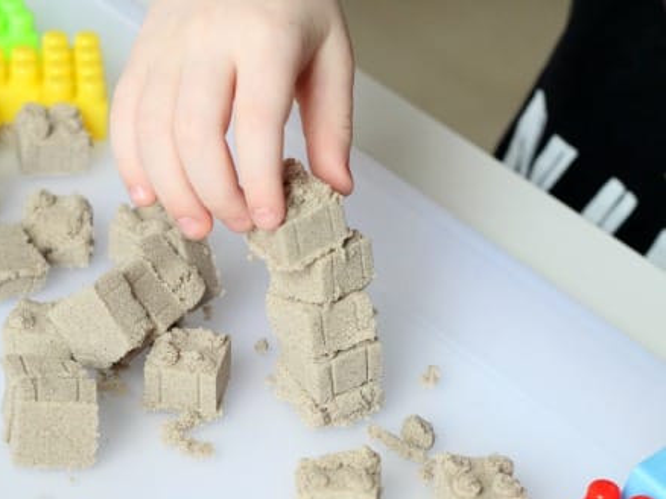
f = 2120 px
Tell me how wide the stack of sand cubes seen at (x=321, y=306) is. Use m. Roughly is fine.
0.04 m.

How long would the stack of sand cubes seen at (x=321, y=306) be if I held it up to a ruler? Use m. Roughly is fine.
0.09 m.

Roughly how far is the plastic toy block seen at (x=46, y=79) from the stack of sand cubes seen at (x=321, y=306) in the actual scene? Use m. Roughly is fine.
0.19 m.

Report the depth value at the stack of sand cubes seen at (x=321, y=306). Use m. Roughly is fine.
0.73 m.

